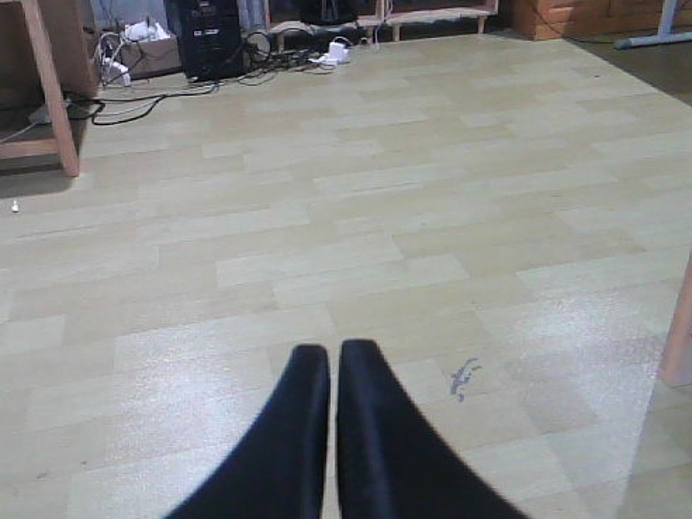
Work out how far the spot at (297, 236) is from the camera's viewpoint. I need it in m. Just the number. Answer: 1.91
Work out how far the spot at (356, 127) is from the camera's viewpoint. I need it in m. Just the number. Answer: 2.56
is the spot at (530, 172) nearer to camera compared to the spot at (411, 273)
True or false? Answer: false
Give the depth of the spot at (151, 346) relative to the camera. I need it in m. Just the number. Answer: 1.54
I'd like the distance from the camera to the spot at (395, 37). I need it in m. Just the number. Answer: 3.46
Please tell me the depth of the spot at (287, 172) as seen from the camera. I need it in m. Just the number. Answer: 2.25
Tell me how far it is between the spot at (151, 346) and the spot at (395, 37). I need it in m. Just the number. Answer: 2.42
